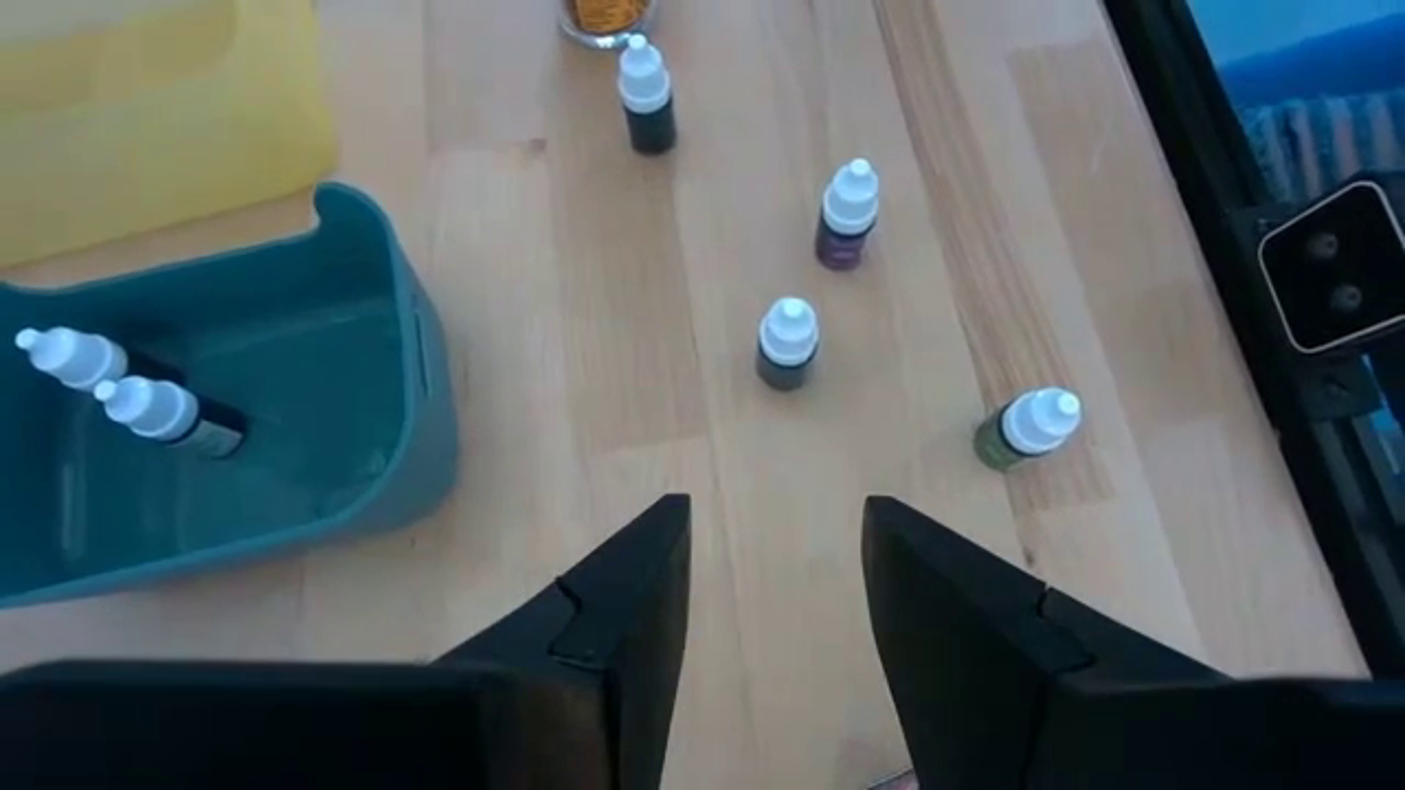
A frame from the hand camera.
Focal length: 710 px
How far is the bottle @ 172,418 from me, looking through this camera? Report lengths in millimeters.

About 216 mm from the camera.

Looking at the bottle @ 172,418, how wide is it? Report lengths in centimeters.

Best guess: 2 cm.

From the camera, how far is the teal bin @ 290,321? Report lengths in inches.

About 10 in.

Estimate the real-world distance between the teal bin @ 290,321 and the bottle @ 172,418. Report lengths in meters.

It comes to 0.05 m.

